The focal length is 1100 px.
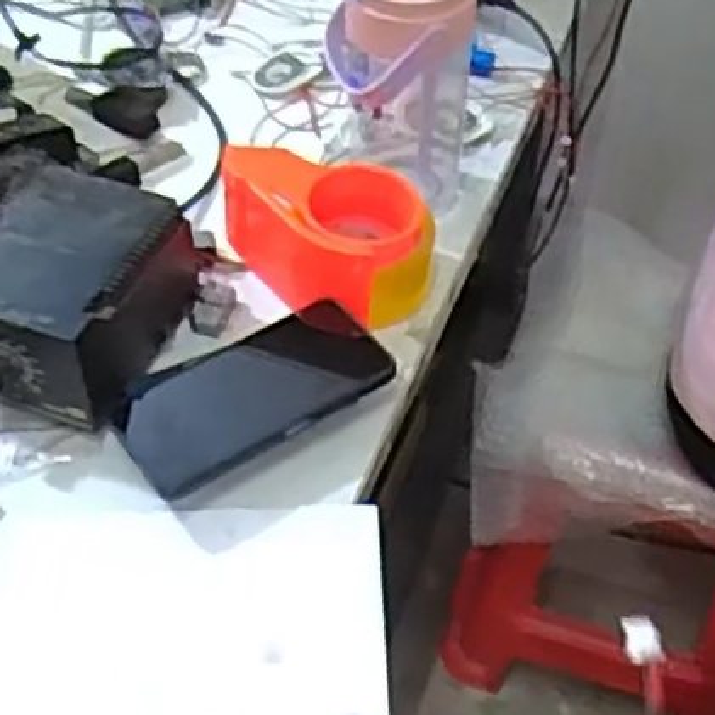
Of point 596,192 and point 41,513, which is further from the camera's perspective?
point 596,192

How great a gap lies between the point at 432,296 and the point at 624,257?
1.752ft

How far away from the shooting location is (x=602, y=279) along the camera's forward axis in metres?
1.193

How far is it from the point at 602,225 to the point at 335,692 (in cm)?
79.0

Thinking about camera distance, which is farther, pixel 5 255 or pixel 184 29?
pixel 184 29

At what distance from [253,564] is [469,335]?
0.976 m

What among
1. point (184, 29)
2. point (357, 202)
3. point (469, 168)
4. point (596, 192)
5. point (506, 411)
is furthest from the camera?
point (596, 192)

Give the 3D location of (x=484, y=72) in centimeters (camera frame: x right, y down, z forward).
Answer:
(10.4, -23.2, 91.6)

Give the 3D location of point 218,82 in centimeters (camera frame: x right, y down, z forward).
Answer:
(-11.4, -22.4, 91.8)

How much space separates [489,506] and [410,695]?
16.26 inches

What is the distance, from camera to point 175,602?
61.1 centimetres

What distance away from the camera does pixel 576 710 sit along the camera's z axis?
4.729 ft

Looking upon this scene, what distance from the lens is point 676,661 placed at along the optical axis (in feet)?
4.085

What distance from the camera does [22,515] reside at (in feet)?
2.128

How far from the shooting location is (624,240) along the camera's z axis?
1.270 meters

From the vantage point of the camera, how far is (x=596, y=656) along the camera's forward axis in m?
1.278

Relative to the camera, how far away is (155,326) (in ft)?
2.338

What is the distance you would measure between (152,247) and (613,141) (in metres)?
1.069

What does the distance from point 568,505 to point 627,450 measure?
0.084m

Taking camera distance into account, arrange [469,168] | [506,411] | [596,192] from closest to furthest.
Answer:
[469,168] → [506,411] → [596,192]

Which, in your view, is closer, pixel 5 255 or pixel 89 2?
pixel 5 255

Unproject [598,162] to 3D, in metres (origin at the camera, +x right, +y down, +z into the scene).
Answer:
(0.351, -0.283, 1.624)

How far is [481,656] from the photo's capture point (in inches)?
54.59
